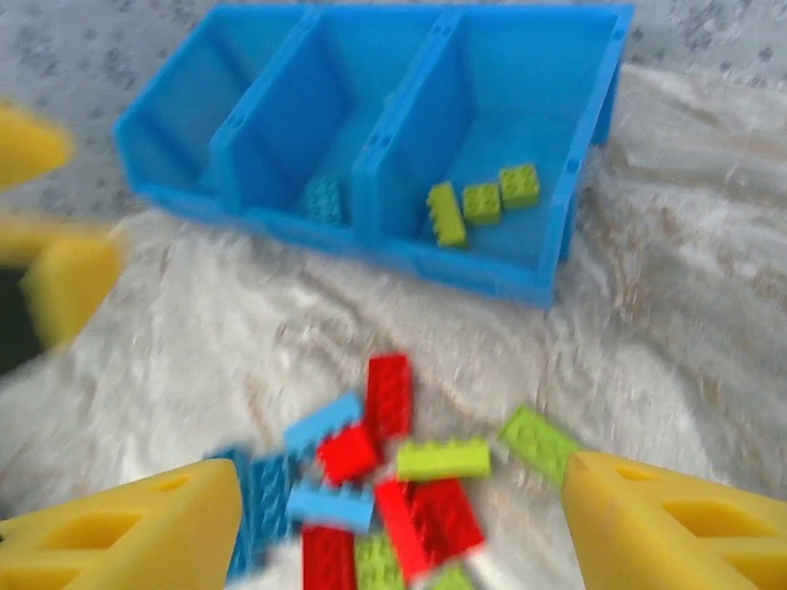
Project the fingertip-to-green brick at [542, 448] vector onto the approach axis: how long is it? Approx. 18.9 cm.
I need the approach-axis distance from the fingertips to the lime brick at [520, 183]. Approx. 36.5 cm.
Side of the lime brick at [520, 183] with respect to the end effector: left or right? Right!
